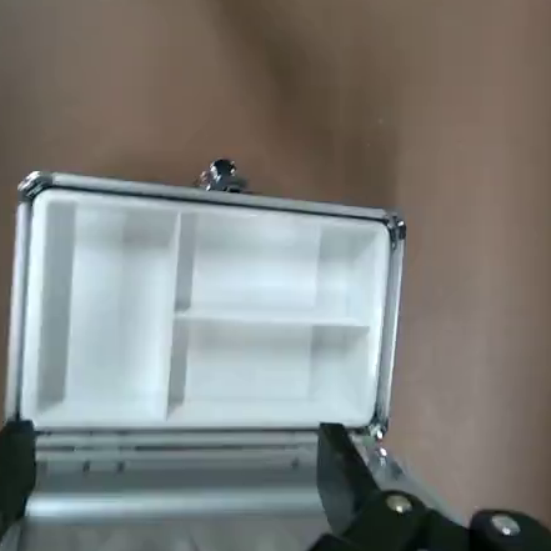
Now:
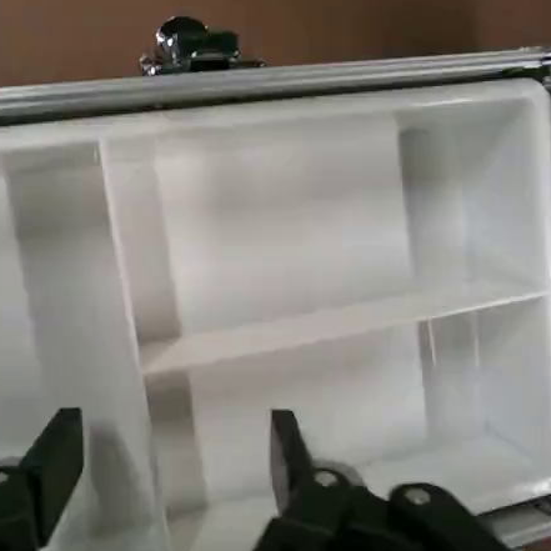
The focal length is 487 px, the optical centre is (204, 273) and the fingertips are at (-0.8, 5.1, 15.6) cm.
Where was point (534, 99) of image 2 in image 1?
[381, 232]
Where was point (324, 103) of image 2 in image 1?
[287, 215]
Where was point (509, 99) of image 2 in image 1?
[371, 230]
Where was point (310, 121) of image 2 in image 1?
[279, 221]
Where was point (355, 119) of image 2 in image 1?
[301, 224]
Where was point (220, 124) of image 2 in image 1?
[235, 214]
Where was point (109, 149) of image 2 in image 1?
[181, 217]
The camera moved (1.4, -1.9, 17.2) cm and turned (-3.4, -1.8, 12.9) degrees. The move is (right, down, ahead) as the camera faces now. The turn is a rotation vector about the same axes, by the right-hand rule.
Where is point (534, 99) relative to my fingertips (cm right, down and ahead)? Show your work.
Same point in image 1: (381, 232)
Lens distortion: small
Corrected for the turn = (381, 232) rotated by (3.4, 1.8, -12.9) degrees = (383, 161)
Shift in x = 383 − 534 = -151 px
Pixels from centre = 383 − 204 = 179 px
Depth = (focal length × move right − pixels from centre × move ahead) / shift = (487 × 1.4 − 179 × 17.2) / (-151) = (681.8 − 3078.8) / (-151) = -2397 / (-151) = 15.9 cm
Right of the camera ≈ 10.9 cm
Down from the camera ≈ -5.8 cm
From the fingertips = (right, down, depth) − fingertips = (10.9, -5.8, 15.9) − (-0.8, 5.1, 15.6) = (11.7, -10.9, 0.3) cm
If I closed now, would that point be between the fingertips? no
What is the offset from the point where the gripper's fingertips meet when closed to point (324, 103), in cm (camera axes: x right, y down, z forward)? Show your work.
Same point in image 1: (287, 215)
Lens distortion: small
Corrected for the turn = (287, 215) rotated by (3.4, 1.8, -12.9) degrees = (285, 166)
Shift in y = 166 − 103 = 63 px
Pixels from centre = 166 − 273 = -107 px
Depth = (focal length × move down − pixels from centre × move ahead) / shift = (487 × (-1.9) − (-107) × 17.2) / 63 = (-925.3 − (-1840.4)) / 63 = 915.1 / 63 = 14.5 cm
Right of the camera = (x − centre x) × depth / focal length = (324 − 204) × 14.5 / 487 = 3.6 cm
Down from the camera = (y − centre y) × depth / focal length = (103 − 273) × 14.5 / 487 = -5.1 cm
From the fingertips = (right, down, depth) − fingertips = (3.6, -5.1, 14.5) − (-0.8, 5.1, 15.6) = (4.4, -10.2, -1.1) cm
If I closed now, would that point be between the fingertips? no
